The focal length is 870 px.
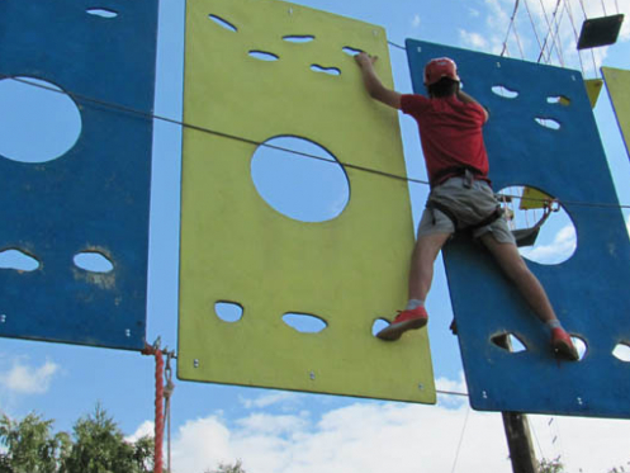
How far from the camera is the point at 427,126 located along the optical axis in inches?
179

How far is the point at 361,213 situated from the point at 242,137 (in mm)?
685

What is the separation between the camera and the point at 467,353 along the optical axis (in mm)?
3997

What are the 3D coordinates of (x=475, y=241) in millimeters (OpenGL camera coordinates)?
(806, -25, -4366)

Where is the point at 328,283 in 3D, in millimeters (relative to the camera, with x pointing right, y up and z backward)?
(62, -212, -3915)

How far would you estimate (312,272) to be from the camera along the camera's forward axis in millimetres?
3909

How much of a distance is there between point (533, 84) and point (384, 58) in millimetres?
940

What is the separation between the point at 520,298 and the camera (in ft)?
14.0

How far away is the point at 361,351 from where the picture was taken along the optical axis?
148 inches

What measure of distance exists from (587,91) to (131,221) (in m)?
3.07

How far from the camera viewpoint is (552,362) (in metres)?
4.11

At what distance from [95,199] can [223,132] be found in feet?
2.45

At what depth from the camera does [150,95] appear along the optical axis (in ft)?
13.4

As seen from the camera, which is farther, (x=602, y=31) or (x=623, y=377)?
(x=602, y=31)

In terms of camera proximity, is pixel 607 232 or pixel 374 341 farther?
pixel 607 232

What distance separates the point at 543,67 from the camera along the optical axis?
527 cm

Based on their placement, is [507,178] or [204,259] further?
[507,178]

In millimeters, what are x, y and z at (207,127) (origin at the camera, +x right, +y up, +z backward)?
(-513, 518, -4105)

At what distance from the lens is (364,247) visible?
4.11 metres

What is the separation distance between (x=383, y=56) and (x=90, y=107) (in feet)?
5.80

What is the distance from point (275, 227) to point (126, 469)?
13.7 meters
